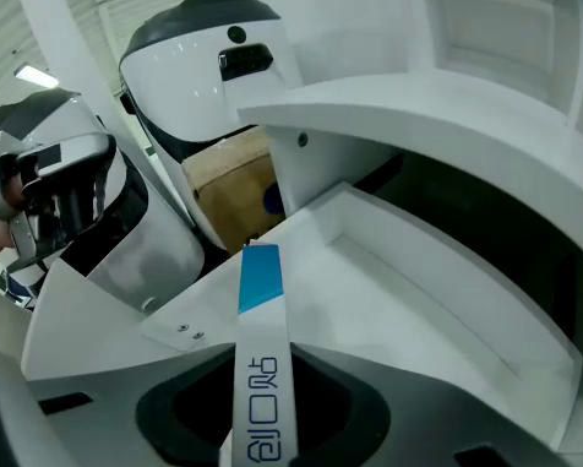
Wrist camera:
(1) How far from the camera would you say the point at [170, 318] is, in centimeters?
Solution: 15.5 cm.
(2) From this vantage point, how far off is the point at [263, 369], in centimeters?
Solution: 6.5 cm.
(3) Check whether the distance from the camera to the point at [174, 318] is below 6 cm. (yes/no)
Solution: No.
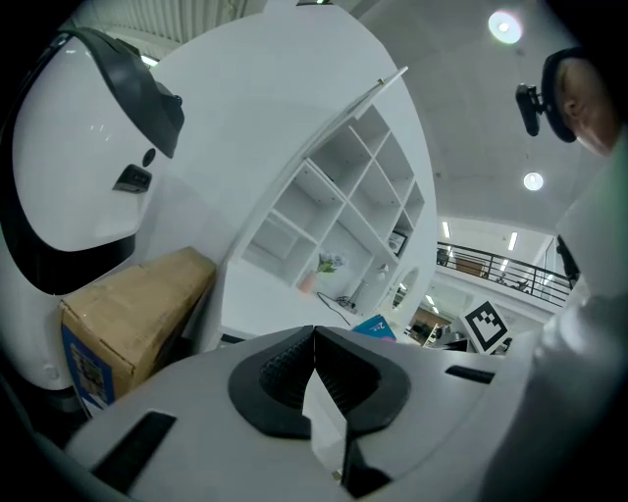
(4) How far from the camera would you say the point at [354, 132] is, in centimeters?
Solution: 61.0 cm.
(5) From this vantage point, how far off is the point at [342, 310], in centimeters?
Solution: 91.7 cm.
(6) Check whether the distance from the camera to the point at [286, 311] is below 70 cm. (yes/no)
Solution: Yes.
